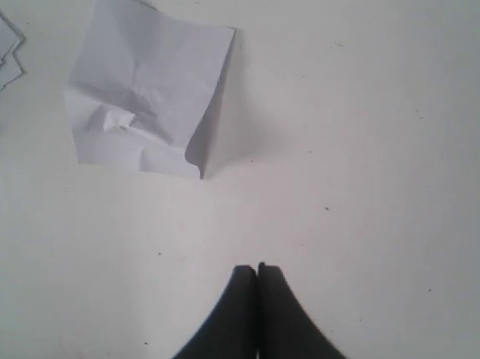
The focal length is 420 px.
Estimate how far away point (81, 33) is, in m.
0.331
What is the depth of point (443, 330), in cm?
32.2
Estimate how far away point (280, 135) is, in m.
0.320
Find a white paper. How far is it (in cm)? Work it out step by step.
Position in the image: (146, 72)
Endpoints: (72, 72), (207, 105)
Apparent span = sqrt((207 - 72)^2 + (105 - 72)^2) = 139 px
Physical span ≈ 10.4 cm
Depth = focal length * physical span / apparent span = 420 * 10.4 / 139 = 31.4 cm
